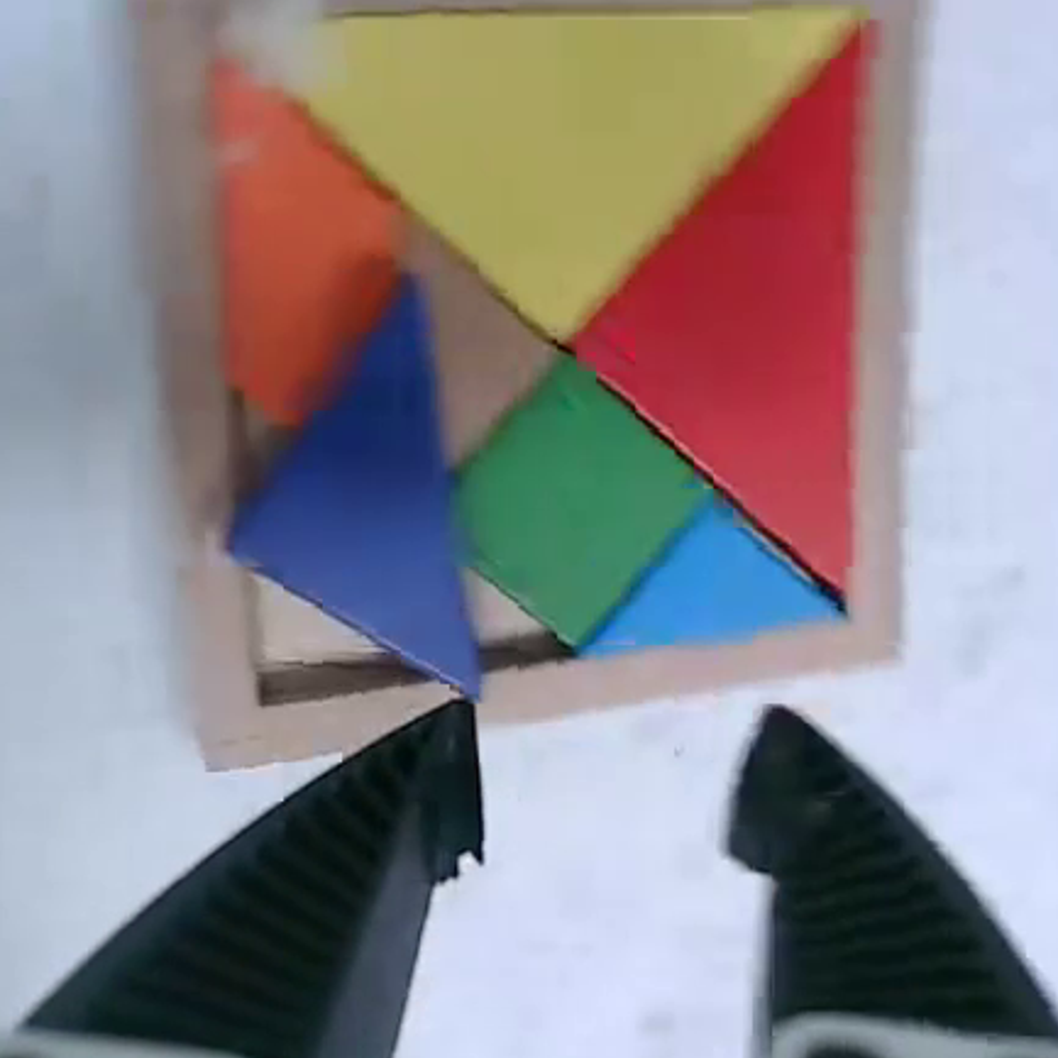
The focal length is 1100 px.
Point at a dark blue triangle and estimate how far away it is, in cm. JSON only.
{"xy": [362, 482], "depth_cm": 16.5}
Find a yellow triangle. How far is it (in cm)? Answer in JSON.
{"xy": [568, 128], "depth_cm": 15.5}
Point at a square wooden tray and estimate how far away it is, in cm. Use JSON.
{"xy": [543, 692], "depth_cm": 17.7}
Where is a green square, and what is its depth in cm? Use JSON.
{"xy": [580, 497], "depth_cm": 17.4}
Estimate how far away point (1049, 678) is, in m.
0.198
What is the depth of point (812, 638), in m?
0.185
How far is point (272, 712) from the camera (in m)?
0.173
